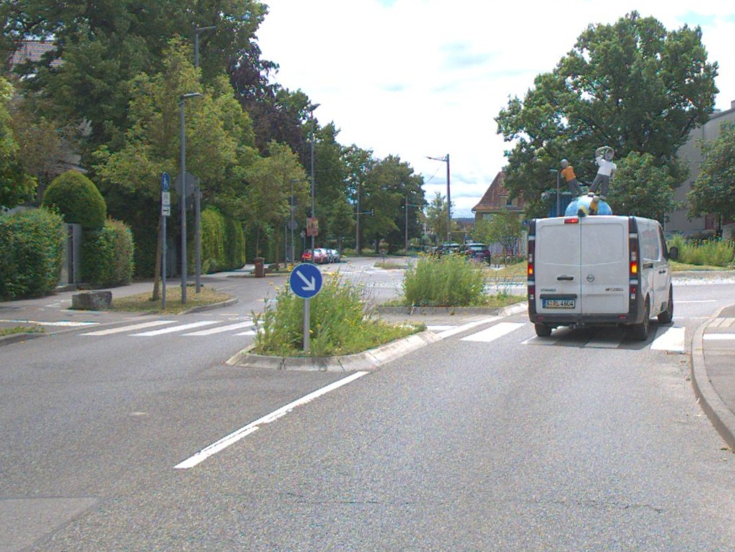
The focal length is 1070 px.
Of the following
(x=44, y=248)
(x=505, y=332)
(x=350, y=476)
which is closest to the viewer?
(x=350, y=476)

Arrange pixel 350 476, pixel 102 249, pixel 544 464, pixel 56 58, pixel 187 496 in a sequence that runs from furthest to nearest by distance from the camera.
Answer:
pixel 56 58, pixel 102 249, pixel 544 464, pixel 350 476, pixel 187 496

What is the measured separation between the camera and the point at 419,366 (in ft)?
43.4

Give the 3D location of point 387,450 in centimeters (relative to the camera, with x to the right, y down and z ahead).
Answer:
(16, 125, 813)

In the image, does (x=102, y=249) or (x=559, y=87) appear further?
(x=559, y=87)

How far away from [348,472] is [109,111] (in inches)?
1620

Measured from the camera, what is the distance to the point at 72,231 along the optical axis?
1492 inches

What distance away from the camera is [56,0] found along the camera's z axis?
4852 centimetres

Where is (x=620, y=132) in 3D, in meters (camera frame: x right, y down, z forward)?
(17.51, -9.47, 72.85)

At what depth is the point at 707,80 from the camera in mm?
71576

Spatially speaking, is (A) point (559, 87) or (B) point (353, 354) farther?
(A) point (559, 87)

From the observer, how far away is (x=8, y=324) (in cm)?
2156

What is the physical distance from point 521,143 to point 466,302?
54.8 metres

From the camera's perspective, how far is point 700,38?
73.4 meters

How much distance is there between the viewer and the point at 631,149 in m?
71.3

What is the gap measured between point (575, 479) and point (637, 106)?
65.8 meters

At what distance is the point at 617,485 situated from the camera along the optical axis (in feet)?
22.7

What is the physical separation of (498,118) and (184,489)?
69753mm

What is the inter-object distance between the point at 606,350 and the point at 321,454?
8.31 m

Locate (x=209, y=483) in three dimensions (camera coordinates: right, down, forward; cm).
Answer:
(-99, 124, 688)

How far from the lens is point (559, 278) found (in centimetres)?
1671

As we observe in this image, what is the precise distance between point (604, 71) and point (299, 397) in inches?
2499

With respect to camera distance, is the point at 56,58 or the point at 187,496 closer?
the point at 187,496
